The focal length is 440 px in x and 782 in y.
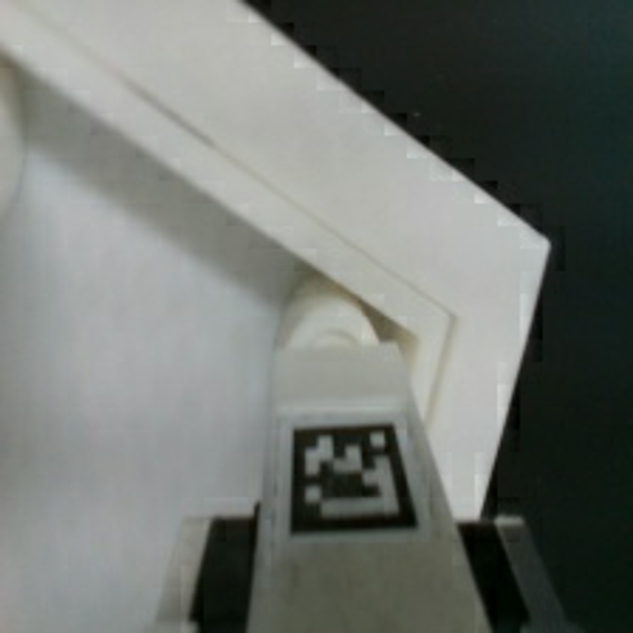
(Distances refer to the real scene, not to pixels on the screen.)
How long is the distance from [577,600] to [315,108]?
0.148 metres

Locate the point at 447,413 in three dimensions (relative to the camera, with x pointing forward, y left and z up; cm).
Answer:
(12.7, -3.6, -1.6)

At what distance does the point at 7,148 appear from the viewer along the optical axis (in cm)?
12.7

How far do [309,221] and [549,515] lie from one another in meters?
0.115

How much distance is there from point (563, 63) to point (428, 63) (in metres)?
0.046

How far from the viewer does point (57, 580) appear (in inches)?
6.00

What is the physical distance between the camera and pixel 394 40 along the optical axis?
141 millimetres

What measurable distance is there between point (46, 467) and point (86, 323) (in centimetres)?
3.1

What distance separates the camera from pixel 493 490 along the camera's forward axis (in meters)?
0.163

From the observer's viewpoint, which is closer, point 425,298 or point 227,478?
point 425,298

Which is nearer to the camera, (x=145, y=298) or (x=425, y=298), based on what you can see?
(x=425, y=298)

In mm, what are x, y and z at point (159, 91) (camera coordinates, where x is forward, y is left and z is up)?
(111, 40, 31)

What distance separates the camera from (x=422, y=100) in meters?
0.144

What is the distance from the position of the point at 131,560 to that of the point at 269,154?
96 mm

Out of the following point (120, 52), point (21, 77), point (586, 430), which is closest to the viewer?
point (120, 52)

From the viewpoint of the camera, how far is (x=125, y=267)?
14.2 cm

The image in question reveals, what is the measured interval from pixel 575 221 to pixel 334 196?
91 millimetres

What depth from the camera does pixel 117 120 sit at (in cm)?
11.1

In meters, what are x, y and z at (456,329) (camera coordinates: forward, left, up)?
(0.125, -0.038, -0.003)

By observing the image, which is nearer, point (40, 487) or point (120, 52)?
point (120, 52)

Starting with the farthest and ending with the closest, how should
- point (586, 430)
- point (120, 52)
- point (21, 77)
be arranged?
point (586, 430) > point (21, 77) > point (120, 52)

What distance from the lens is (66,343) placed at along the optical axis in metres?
0.143

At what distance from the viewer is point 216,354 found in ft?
0.484
